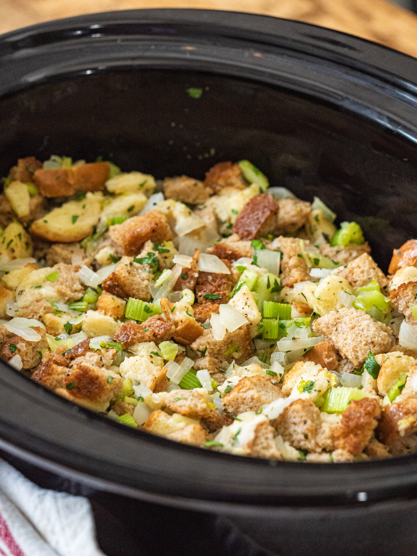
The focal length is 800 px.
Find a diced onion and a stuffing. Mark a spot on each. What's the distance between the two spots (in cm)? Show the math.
Diced onion: pixel (298, 343), depth ≈ 30.7 cm
Stuffing: pixel (353, 334), depth ≈ 30.1 cm
Gap in the image plane ≈ 2.0 cm
Depth gap = 30.7 - 30.1 = 0.6 cm
Straight-line distance = sqrt(gap in the image plane^2 + depth gap^2) = sqrt(2.0^2 + 0.6^2) = 2.1 cm
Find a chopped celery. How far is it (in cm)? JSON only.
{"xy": [341, 398], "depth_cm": 27.7}
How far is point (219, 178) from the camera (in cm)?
38.0
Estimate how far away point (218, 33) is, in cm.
36.1
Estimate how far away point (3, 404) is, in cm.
23.2
